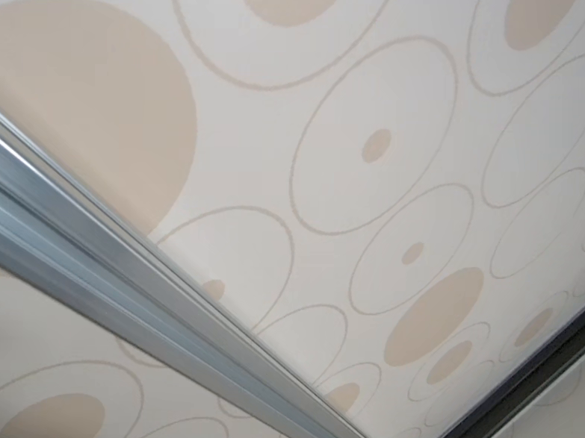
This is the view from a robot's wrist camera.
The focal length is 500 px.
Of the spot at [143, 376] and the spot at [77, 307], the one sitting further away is the spot at [143, 376].
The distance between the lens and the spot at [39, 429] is 243 mm.
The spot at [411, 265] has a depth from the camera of 369 mm.
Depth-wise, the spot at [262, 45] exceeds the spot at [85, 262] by 36 mm.
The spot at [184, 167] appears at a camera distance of 204 mm.
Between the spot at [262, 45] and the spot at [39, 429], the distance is 212 mm.
